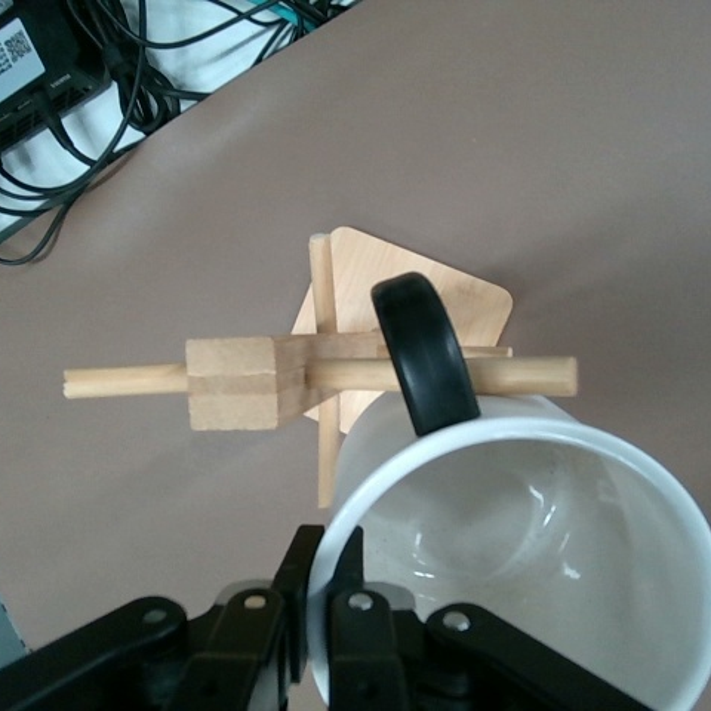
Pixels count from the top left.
Question: Would the cup have a bigger row number than the black handle in an image array where row 0 is the top?
Answer: Yes

Question: Which direction, left or right, would you tug the cup to get it nearer the middle of the image?
Answer: Left

Question: If the photo is revealed on screen with a downward wipe, which of the cup or the black handle shows up first?
Answer: The black handle

Question: Would the cup need a longer hook than the black handle to pull it in to the camera?
Answer: Yes

